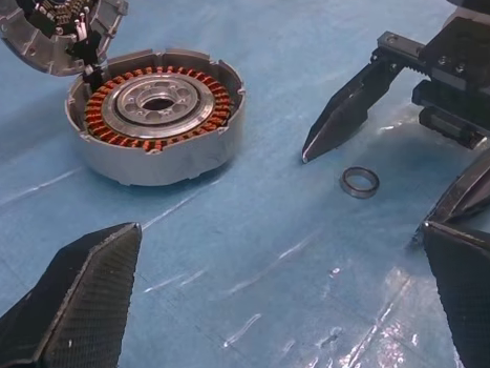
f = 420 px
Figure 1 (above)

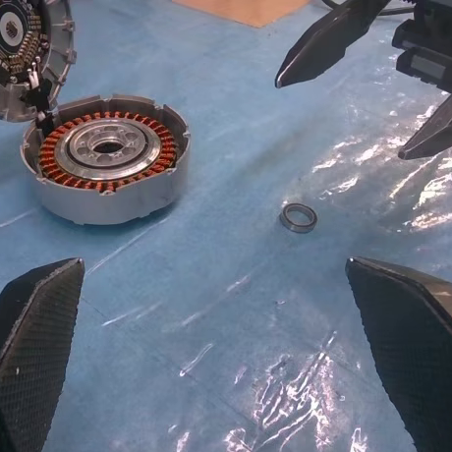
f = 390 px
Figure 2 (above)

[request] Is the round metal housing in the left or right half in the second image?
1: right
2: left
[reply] 2
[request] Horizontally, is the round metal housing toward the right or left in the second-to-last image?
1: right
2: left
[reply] 2
